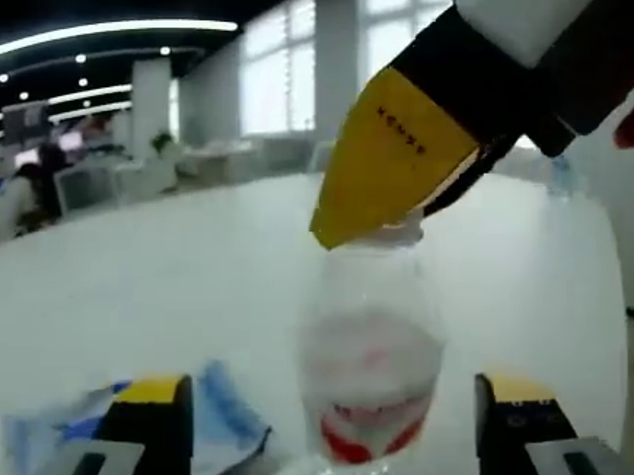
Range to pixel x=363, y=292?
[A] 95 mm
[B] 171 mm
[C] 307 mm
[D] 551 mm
A
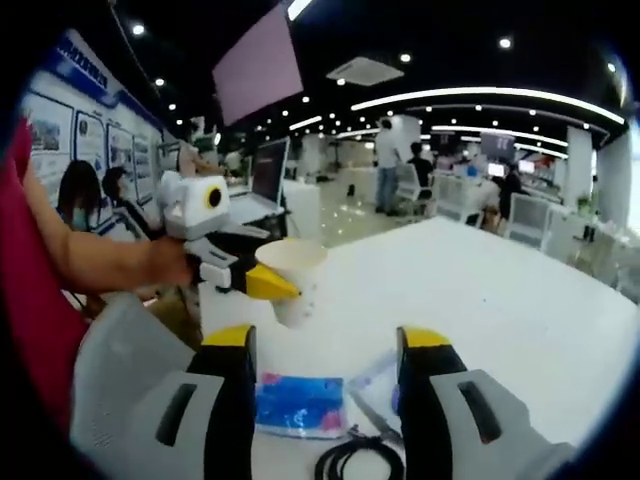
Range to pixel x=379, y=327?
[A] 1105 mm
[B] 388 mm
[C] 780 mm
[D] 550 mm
B
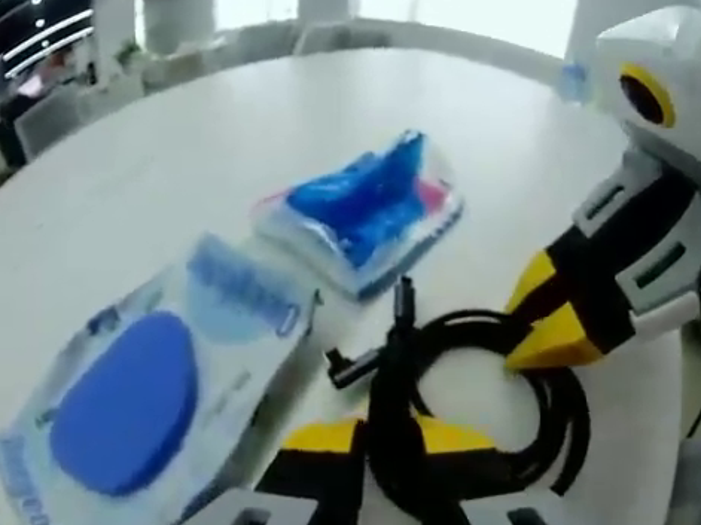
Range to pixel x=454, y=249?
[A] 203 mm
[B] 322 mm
A
